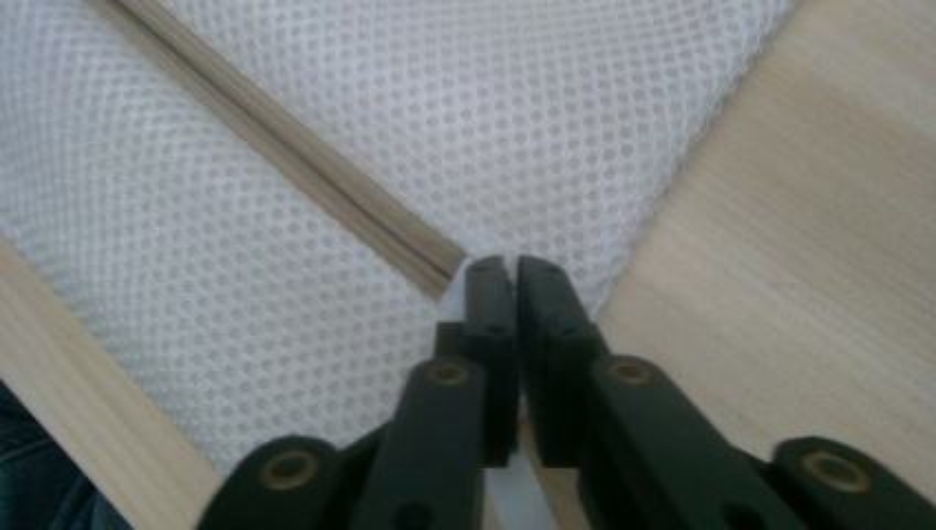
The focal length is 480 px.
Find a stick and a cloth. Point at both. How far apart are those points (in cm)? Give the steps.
Stick: at (288, 149), depth ≈ 10.3 cm
Cloth: at (497, 113), depth ≈ 9.8 cm
Difference across the image ≈ 4.5 cm
Depth difference = 10.3 - 9.8 = 0.5 cm
Straight-line distance = √(difference across the image² + depth difference²) = √(4.5² + 0.5²) = 4.5 cm
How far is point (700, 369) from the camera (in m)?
0.109
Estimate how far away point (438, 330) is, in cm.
8.2
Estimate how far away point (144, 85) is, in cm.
10.7
